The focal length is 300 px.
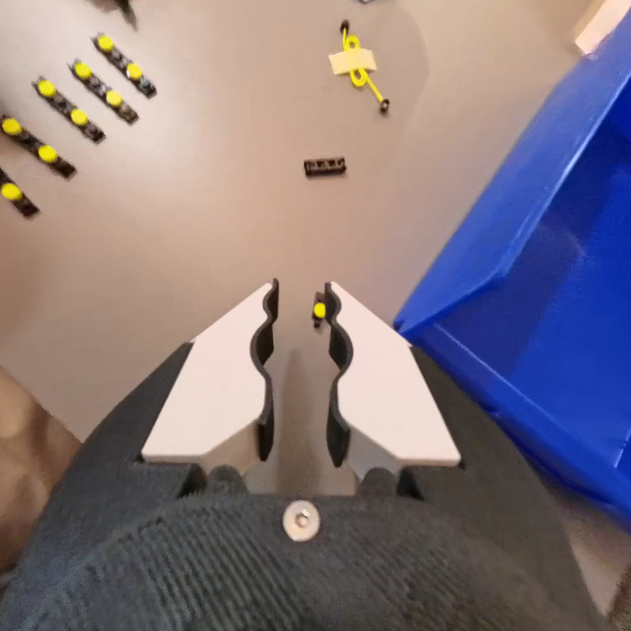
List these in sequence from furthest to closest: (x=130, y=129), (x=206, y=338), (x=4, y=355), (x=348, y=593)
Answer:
1. (x=130, y=129)
2. (x=4, y=355)
3. (x=206, y=338)
4. (x=348, y=593)

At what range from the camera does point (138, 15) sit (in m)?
0.19

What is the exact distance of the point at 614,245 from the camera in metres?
0.25

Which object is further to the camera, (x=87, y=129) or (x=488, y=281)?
(x=87, y=129)

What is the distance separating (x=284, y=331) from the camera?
0.19 metres

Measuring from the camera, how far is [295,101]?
8.20 inches

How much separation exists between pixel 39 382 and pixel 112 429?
136 millimetres

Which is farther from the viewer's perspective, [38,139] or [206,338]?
[38,139]

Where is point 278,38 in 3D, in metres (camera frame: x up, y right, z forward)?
(0.197, -0.028, 0.211)

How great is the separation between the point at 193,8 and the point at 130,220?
6.16 inches

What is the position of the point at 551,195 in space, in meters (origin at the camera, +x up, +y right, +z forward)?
(0.043, 0.083, 0.111)

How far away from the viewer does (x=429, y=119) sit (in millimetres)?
230

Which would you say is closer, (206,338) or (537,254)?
(206,338)

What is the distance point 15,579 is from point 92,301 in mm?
154

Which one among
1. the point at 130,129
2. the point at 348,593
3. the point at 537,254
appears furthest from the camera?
the point at 537,254

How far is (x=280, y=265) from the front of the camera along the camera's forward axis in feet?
0.63

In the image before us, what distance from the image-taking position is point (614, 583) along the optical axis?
0.697 ft

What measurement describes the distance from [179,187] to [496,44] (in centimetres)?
28.2

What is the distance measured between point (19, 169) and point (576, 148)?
274 mm

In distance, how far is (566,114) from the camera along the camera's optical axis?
16.8 cm

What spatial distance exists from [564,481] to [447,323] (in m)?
0.11

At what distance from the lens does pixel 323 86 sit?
8.43 inches

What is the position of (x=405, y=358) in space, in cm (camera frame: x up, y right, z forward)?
(-1.2, 2.6, 9.0)
